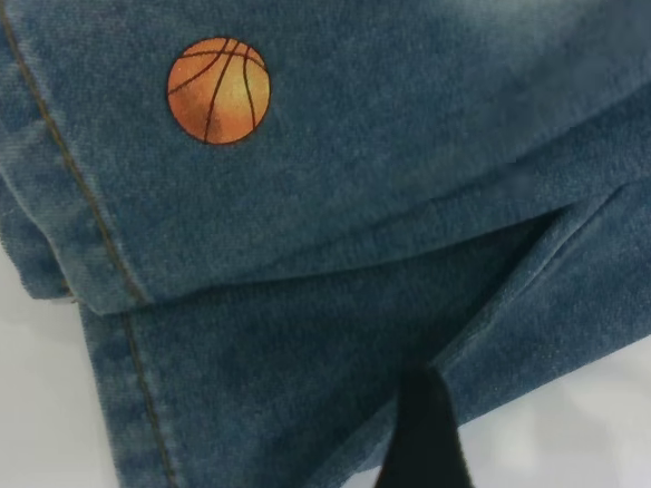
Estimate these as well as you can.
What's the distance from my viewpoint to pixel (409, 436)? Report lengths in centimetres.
approx. 9.9 cm
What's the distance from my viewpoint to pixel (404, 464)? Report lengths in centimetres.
approx. 9.2 cm
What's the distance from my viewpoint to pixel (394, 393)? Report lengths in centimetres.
approx. 20.0 cm
